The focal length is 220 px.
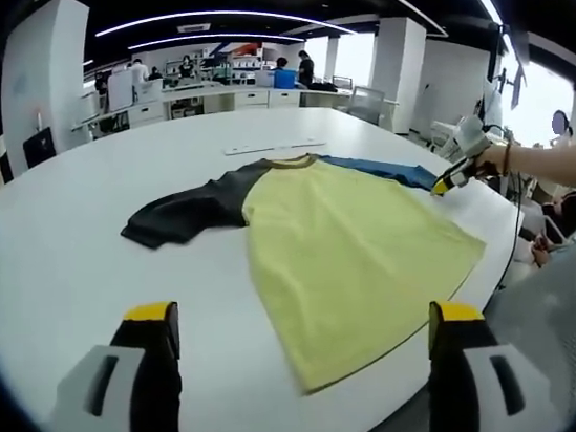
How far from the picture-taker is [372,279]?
23.9cm

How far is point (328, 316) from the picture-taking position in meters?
0.20

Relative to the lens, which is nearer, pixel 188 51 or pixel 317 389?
pixel 317 389

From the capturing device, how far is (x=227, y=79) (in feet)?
14.99

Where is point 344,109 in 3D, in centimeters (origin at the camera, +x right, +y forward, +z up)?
(77.2, 276.3, 148.3)

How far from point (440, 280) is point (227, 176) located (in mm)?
395

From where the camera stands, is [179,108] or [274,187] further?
[179,108]

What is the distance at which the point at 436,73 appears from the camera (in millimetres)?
3288

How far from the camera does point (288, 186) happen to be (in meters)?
0.40

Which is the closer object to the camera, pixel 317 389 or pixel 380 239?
pixel 317 389

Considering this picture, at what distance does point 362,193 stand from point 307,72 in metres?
4.88

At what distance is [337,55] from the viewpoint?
5.00 metres

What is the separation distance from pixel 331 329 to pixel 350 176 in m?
0.33

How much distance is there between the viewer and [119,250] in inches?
9.81

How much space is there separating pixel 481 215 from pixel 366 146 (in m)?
0.41

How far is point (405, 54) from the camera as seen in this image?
2903mm

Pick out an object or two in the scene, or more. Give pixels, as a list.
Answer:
- white bench (61, 249)

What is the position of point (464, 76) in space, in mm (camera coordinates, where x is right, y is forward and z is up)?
(3575, 2755, 2899)
